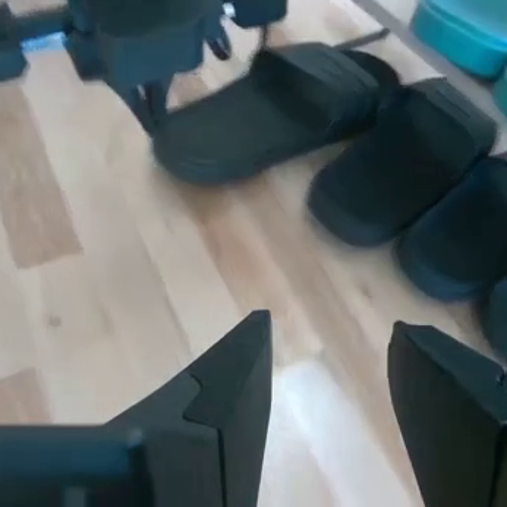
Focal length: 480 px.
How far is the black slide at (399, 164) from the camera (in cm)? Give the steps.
True span ≈ 8.8 cm
Edge pixels: (368, 133), (436, 200)
Span in the image = √((436 − 368)² + (200 − 133)²) = 95 px
Distance = focal length × true span ÷ span in the image = 480 × 8.8 ÷ 95 = 44.5 cm
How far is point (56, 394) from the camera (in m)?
0.30
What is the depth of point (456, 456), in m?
0.07
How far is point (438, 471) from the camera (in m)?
0.08
